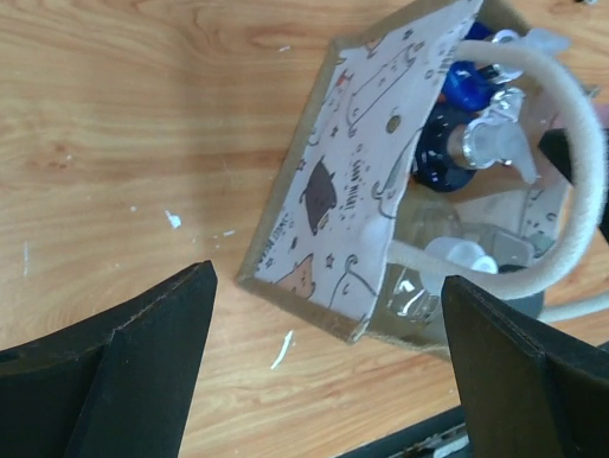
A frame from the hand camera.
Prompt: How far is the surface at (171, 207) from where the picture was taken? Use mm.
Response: 337 mm from the camera.

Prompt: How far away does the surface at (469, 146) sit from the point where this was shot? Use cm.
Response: It's roughly 24.5 cm from the lens.

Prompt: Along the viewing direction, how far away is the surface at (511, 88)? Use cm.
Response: That's 27.7 cm.

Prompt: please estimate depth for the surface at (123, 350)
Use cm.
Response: Its depth is about 8.9 cm.

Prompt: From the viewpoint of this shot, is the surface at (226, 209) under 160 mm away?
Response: No.

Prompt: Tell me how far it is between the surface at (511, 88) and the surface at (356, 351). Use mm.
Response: Approximately 254 mm.

